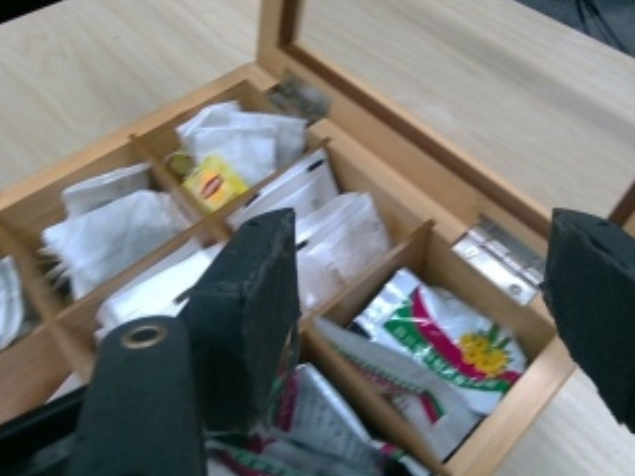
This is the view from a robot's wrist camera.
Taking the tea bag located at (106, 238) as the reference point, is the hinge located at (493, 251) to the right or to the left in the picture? right
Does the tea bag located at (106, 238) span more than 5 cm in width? no
